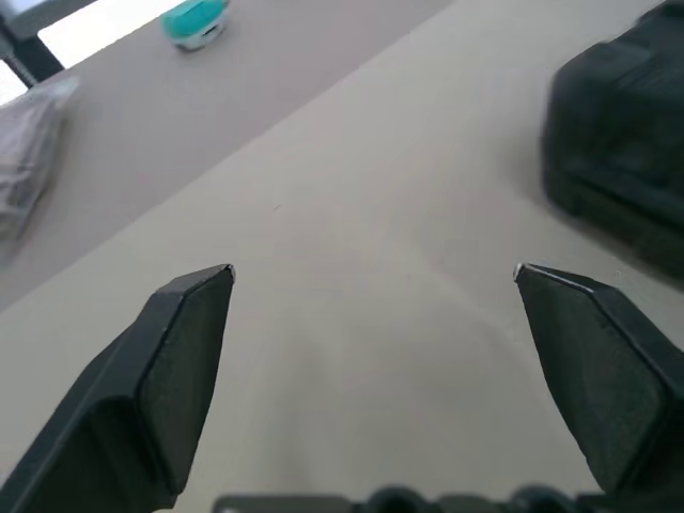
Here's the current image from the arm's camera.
- Tell me how far into the scene the point at 223,275 sits, measured from the camera. In millimetres, please. Roughly is fine.
= 97
- Tell me how far into the scene the point at 581,356 sits, measured from the camera. In millimetres, please. Roughly is fine.
= 76
- Tell me how far into the scene the point at 110,235 sits, measured from the camera. In millimetres, please. Roughly is fine.
= 276
- Tell me how far into the scene the point at 444,271 sits, measured from the camera. In millimetres, please. Roughly is fine.
= 176
- Tell me how far into the scene the point at 634,142 sits, measured from the camera. In millimetres, please. Roughly is fine.
= 144
- Tell me how far into the scene the point at 643,255 sits, measured from the camera. In millimetres, please. Roughly is fine.
= 155
- What depth would a depth sensor at the camera report for the point at 171,33? In millimetres, please. Roughly is fine.
= 415
- How far apart are the point at 171,33 and the point at 110,235 in real space, point to point? In millimetres, please. Roughly is fine.
= 251
